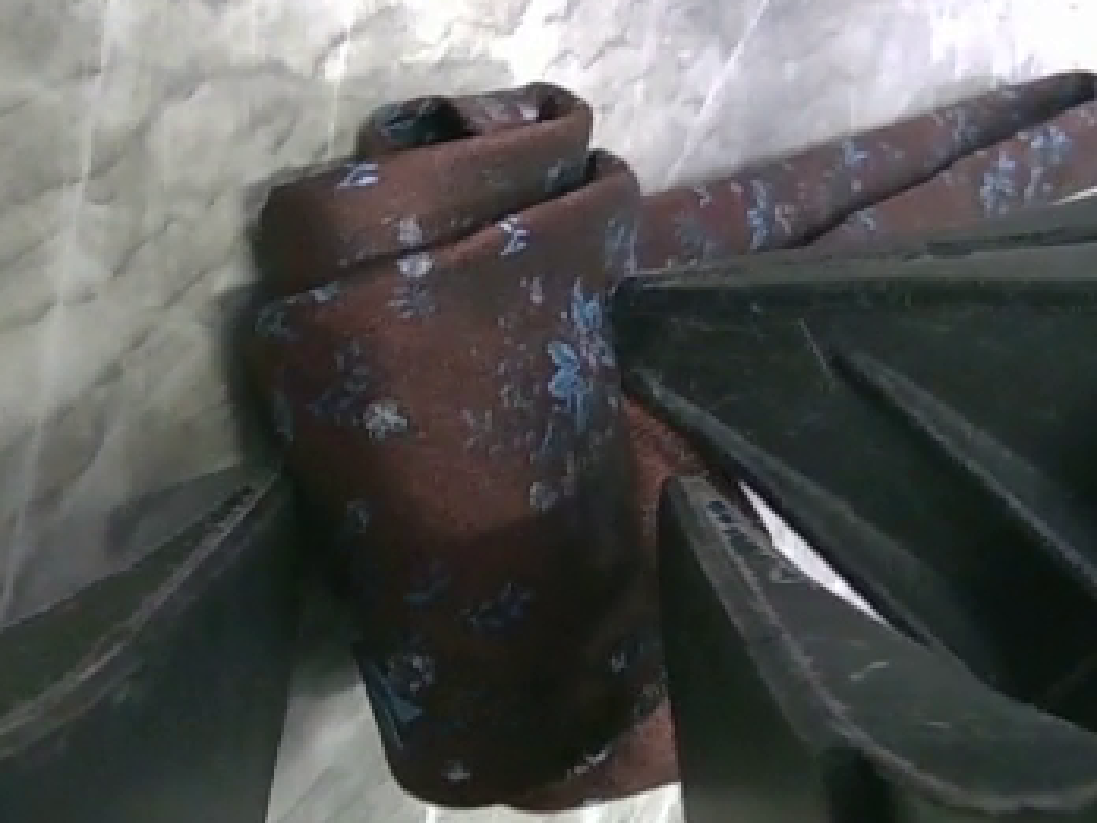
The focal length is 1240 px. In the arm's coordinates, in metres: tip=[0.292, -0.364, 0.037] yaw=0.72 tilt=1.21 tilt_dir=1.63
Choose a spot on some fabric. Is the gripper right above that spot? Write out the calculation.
Fabric: at (477, 468)
Spot straight below the gripper: (476, 498)
Error right in the image ≈ -0.007 m
Error up in the image ≈ 0.005 m
Image right, in the arm's axes = (cos(yaw), sin(yaw)) = (cos(0.72), sin(0.72)) = (0.752, 0.659)
Image up, in the arm's axes = (-sin(yaw), cos(yaw)) = (-0.659, 0.752)
Move = error right * image right + error up * image up = -0.007 * (0.752, 0.659) + 0.005 * (-0.659, 0.752) = (-0.009, -0.001) m
Goal = tip + move = (0.292, -0.364) + (-0.009, -0.001) = (0.283, -0.365) m
Length of the move = sqrt((-0.009)^2 + (-0.001)^2) = 0.009 m
Lined up (within 0.02 m)? 0.009 < 0.02, so yes
